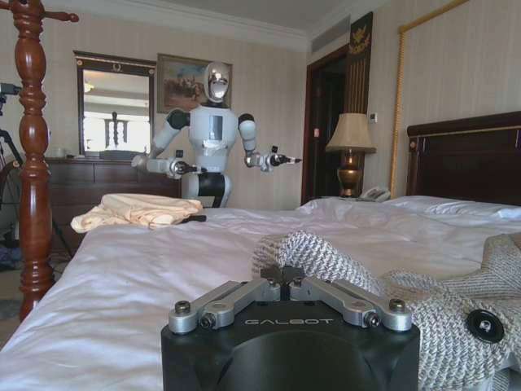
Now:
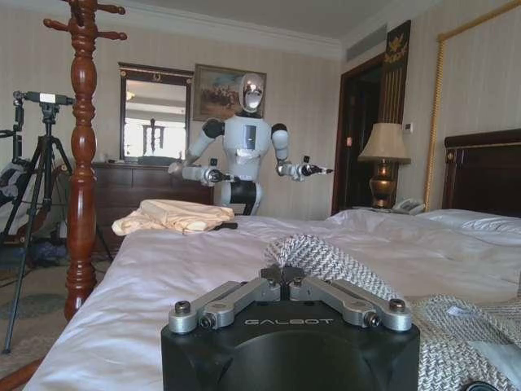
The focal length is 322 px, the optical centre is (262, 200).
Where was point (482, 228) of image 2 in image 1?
[443, 212]
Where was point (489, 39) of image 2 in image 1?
[446, 31]
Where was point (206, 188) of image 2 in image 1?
[172, 181]
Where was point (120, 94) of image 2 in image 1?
[77, 85]
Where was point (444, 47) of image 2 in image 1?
[404, 39]
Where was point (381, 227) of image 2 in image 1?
[349, 215]
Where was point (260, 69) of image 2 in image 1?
[225, 60]
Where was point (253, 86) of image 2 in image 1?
[218, 75]
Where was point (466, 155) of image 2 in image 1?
[428, 144]
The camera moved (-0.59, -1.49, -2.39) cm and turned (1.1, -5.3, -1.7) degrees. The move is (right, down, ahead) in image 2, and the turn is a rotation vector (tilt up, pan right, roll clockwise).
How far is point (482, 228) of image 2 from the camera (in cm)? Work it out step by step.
Same point in image 1: (443, 212)
Lens distortion: small
Corrected for the turn = (443, 212) rotated by (-1.1, 5.3, 1.7) degrees = (484, 225)
Shift in y = 225 − 228 = -3 px, too small to triangulate
Estimated depth ≈ 164.5 cm
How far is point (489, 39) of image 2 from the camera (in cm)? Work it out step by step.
Same point in image 1: (446, 31)
Lens distortion: small
Corrected for the turn = (446, 31) rotated by (-1.1, 5.3, 1.7) degrees = (491, 35)
Shift in y = 35 − 39 = -4 px, too small to triangulate
Estimated depth ≈ 210.1 cm
